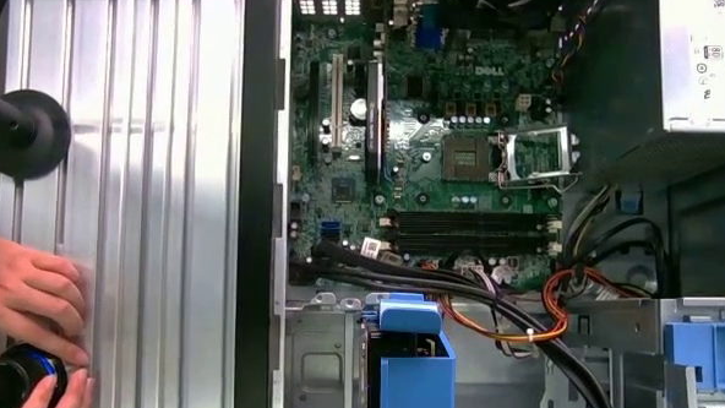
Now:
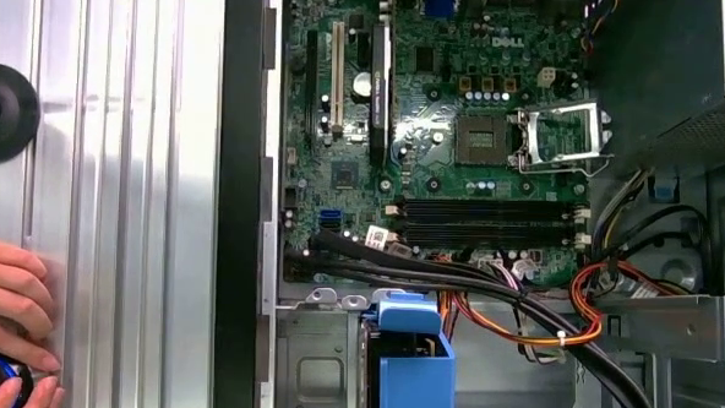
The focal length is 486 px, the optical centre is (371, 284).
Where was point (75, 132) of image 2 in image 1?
[102, 152]
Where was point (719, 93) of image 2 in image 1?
[659, 127]
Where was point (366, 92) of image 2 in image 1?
[363, 116]
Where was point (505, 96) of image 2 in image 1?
[486, 119]
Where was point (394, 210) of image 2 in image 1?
[387, 221]
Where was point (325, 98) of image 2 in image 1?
[325, 122]
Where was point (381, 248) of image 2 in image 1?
[375, 256]
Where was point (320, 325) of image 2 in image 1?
[321, 324]
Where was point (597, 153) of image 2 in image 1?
[567, 172]
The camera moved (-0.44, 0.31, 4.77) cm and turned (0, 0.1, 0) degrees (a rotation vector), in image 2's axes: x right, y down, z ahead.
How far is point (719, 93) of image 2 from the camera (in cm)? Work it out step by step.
In image 1: (659, 127)
Lens distortion: small
With the camera's turn undone = (659, 127) rotated by (0, -0.1, 0) degrees = (658, 127)
Disparity in x = 658 - 719 = -61 px
Pixels from centre = 658 - 371 = 287 px
Depth = (focal length * move right - pixels from centre * move ahead) / disparity = (486 * (-0.44) - 287 * 4.77) / (-61) = (-213.84 - 1368.99) / (-61) = -1582.83 / (-61) = 25.9 cm
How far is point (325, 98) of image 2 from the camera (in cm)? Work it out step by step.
In image 1: (325, 122)
Lens distortion: small
With the camera's turn undone = (325, 122) rotated by (0, -0.1, 0) degrees = (324, 122)
Disparity in y = 122 - 98 = 24 px
Pixels from centre = 122 - 284 = -162 px
Depth = (focal length * move down - pixels from centre * move ahead) / disparity = (486 * 0.31 - (-162) * 4.77) / 24 = (150.66 - (-772.74)) / 24 = 923.4 / 24 = 38.5 cm
